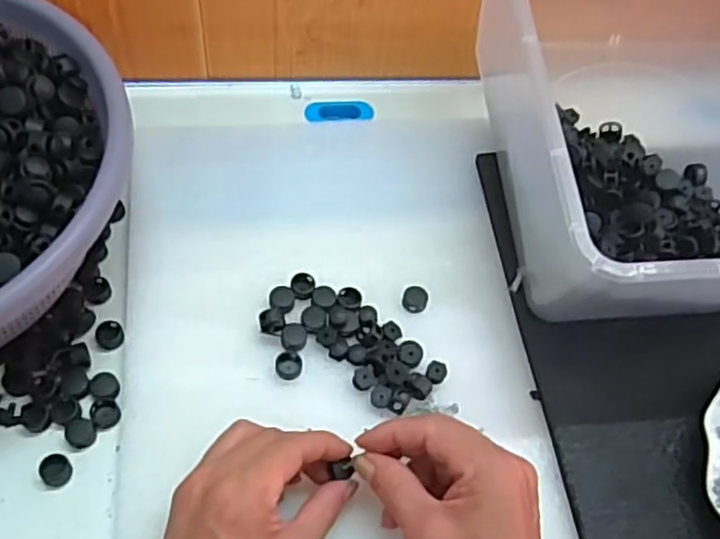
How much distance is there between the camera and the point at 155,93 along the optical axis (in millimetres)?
563

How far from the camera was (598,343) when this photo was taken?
47.6cm

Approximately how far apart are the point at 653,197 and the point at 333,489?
0.30m

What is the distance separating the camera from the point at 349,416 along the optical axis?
43.6 centimetres

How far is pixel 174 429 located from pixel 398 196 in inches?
9.15

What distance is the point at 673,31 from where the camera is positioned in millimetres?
611

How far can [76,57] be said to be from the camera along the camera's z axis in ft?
1.50

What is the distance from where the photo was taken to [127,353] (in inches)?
17.75

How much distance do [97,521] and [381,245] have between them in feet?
0.84

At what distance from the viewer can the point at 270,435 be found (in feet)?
1.26

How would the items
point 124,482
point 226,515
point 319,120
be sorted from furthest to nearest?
point 319,120
point 124,482
point 226,515

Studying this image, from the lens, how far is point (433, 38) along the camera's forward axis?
0.58m

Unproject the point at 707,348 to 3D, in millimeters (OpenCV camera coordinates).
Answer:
(231, 52, 467)

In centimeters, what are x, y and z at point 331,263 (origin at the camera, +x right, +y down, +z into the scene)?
(-2.0, -0.4, 49.4)

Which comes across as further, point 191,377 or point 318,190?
point 318,190

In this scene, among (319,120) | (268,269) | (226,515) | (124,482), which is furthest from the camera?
(319,120)

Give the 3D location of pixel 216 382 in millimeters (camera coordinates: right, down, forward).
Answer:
(-90, 71, 439)

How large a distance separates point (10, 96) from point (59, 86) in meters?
0.04

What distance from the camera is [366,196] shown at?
1.733ft

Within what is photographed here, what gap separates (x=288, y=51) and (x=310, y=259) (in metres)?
0.20

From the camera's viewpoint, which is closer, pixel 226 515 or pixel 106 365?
pixel 226 515

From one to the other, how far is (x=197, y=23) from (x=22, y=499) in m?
0.36

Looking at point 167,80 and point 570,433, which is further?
point 167,80
